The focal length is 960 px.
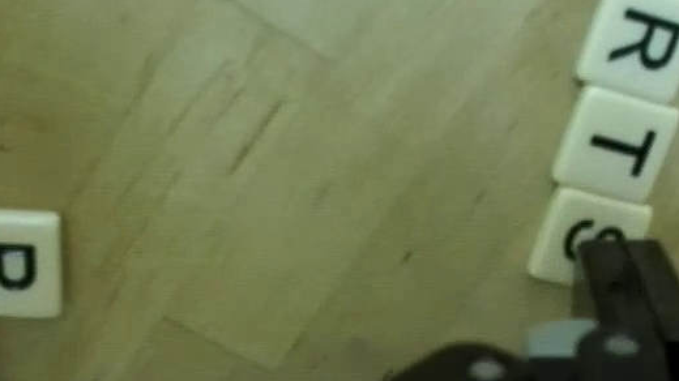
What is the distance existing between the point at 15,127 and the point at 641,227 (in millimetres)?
111

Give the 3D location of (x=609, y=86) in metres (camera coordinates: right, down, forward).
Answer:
(0.047, -0.018, 0.163)

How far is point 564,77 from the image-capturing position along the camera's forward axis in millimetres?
165

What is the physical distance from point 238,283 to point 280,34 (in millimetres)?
46

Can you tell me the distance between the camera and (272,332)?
179 millimetres

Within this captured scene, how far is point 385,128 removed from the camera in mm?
166

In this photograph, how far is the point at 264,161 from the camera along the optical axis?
167 millimetres

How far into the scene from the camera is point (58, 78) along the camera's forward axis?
16.1cm

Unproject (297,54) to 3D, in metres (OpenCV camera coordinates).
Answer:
(-0.007, -0.023, 0.161)

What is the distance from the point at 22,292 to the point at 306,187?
5.1cm

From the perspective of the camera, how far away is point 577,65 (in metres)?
0.163

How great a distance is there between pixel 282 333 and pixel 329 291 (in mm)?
12

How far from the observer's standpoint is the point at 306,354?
18.1 cm

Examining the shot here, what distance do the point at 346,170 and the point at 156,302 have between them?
42 mm

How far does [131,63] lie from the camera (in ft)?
0.526

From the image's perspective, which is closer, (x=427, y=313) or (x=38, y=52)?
(x=38, y=52)

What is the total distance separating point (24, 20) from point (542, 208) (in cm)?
9.3

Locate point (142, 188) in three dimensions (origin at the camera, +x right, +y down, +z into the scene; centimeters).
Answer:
(-3.3, 0.0, 16.8)

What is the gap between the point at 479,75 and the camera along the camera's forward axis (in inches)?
6.45
